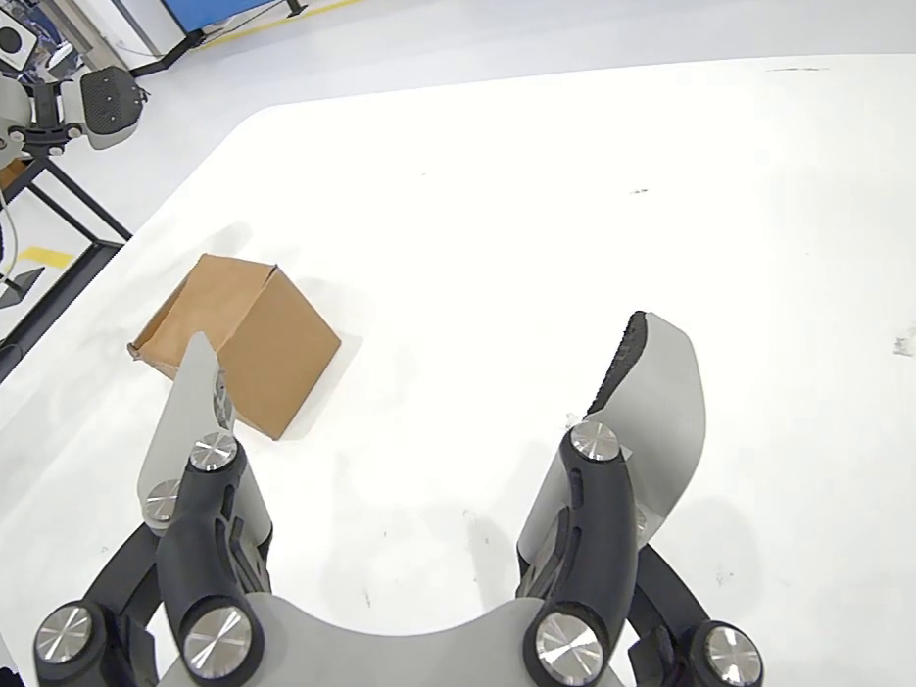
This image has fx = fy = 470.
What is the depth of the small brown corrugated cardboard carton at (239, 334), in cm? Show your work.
Physical size: about 10.6 cm
Endpoints: (174, 292), (315, 383)
Size in the image = sqrt((315 - 174)^2 + (383 - 292)^2) = 168 px
Distance from the camera = focal length * physical size / size in the image = 470 * 10.6 / 168 = 29.7 cm
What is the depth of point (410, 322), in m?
0.312
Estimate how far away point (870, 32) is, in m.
1.155
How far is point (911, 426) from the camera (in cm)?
16.9
